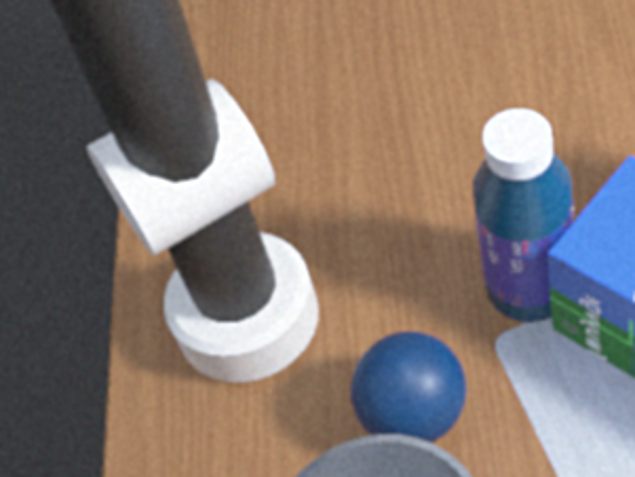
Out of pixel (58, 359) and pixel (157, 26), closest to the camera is pixel (157, 26).
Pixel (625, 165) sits 23.3 inches from the camera.
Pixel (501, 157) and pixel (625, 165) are 3.3 inches apart.
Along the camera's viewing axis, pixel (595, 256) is 22.3 inches out.
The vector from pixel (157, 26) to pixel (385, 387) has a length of 8.0 inches.
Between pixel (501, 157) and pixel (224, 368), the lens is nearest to pixel (501, 157).
